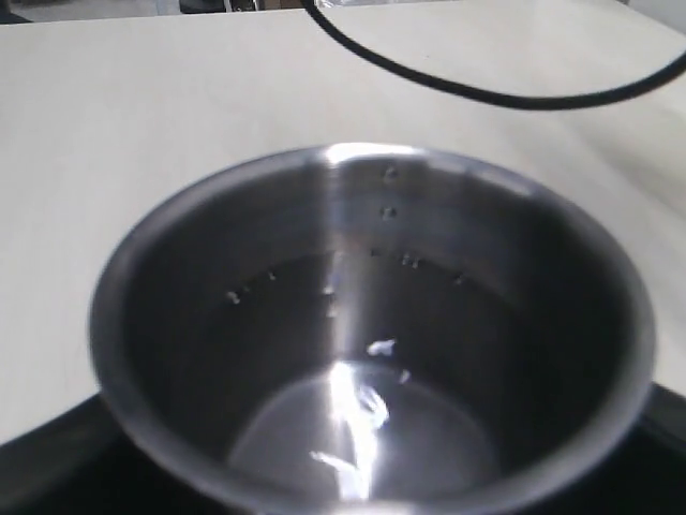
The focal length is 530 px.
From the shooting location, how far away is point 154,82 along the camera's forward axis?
36.4 centimetres

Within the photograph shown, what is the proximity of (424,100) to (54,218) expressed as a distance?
0.232 m

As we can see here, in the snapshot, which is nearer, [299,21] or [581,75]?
[581,75]

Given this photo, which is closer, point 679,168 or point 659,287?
point 659,287

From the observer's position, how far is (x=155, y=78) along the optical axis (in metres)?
0.369

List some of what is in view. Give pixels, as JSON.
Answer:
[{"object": "water", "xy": [364, 430]}]

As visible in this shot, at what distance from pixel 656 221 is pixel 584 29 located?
278 mm

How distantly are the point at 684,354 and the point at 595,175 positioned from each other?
12.0 cm

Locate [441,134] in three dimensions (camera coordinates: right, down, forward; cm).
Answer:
(6.0, -6.1, 31.8)

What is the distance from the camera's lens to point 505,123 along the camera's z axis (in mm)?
330

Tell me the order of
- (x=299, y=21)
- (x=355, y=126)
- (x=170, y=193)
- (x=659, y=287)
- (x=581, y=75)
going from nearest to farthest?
(x=659, y=287), (x=170, y=193), (x=355, y=126), (x=581, y=75), (x=299, y=21)

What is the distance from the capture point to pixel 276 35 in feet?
1.435

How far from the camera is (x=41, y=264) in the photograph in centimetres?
22.5

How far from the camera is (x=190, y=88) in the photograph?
35.8cm

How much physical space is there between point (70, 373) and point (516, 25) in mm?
446

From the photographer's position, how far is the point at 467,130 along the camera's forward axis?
32.3cm

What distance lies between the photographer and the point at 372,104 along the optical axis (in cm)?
34.7

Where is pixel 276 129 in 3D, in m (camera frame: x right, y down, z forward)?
(-0.040, -0.064, 0.319)
